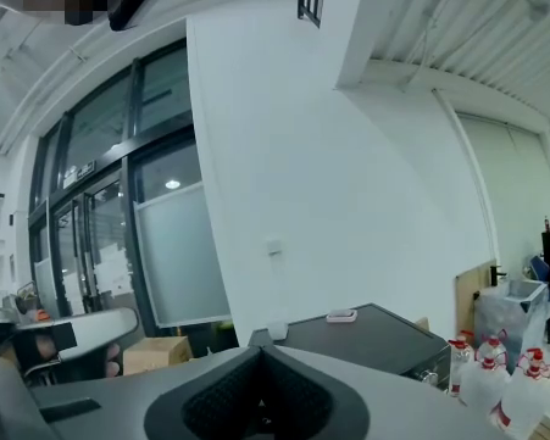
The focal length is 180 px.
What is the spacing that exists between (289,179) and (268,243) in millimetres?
405

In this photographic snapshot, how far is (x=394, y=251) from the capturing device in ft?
3.399

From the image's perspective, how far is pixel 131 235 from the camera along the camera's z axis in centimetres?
134.8

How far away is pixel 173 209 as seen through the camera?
1.439 meters

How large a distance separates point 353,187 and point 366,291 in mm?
650

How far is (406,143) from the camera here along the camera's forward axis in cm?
116.0

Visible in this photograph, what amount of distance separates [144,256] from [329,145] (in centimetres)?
170.5

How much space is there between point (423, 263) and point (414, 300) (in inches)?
9.91

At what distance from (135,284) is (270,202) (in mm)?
1364

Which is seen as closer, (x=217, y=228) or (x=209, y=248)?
(x=217, y=228)

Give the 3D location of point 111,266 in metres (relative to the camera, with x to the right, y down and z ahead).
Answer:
(-1.594, 0.386, 1.378)

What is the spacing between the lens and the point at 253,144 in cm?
117.3

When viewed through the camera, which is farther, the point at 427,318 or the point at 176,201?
the point at 176,201

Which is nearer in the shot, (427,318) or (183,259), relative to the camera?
(427,318)

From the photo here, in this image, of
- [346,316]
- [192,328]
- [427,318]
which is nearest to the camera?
[346,316]

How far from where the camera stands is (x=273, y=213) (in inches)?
43.08

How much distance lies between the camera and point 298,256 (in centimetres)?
104.9

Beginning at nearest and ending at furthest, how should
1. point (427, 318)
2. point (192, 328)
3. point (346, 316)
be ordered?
point (346, 316) → point (427, 318) → point (192, 328)

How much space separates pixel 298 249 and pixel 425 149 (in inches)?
47.86

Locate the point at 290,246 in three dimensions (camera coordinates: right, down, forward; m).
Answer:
(0.093, 0.155, 1.060)

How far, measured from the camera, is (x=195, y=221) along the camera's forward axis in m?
1.409

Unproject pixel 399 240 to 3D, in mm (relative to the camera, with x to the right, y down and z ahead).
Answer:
(792, 107, 1047)

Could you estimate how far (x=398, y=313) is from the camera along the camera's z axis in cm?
96.6
